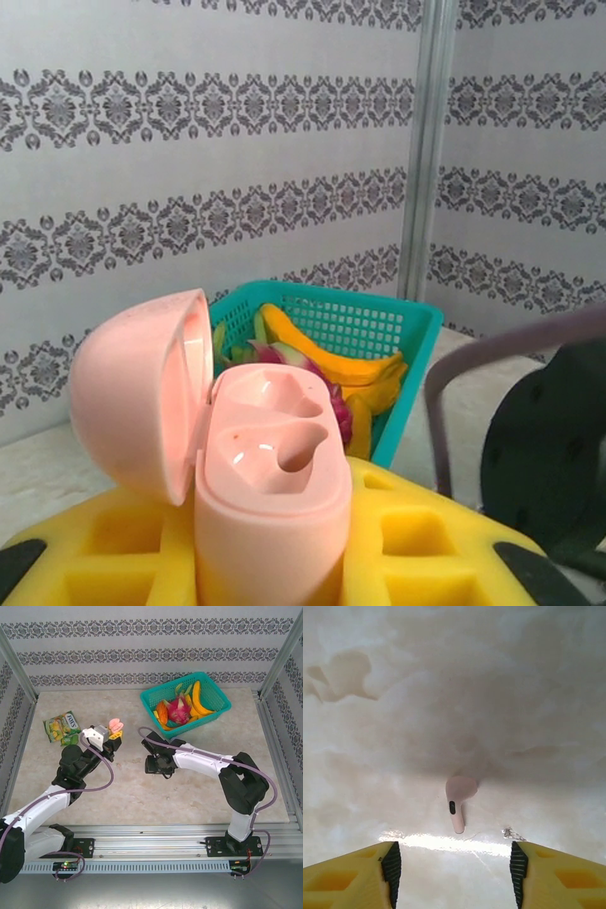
[request] How far off is the opened pink case at (272, 480) from pixel (399, 26)? Report lengths in cm.
[reply] 81.6cm
[request] Camera-to-opened pink case at (272, 480) range? Report lengths in cm.
[reply] 7.4cm
[request] Farther one, pixel (515, 470) or pixel (416, 254)?
[reply] pixel (416, 254)
[request] How much is the distance from pixel (416, 254) to pixel (468, 129)? Report lengths in cm.
[reply] 22.2cm
[request] Tell me if pixel (399, 26) is nearer to the camera than 40cm.
[reply] no
[request] What's the depth to pixel (468, 129)? Report lengths in cm.
[reply] 79.6cm
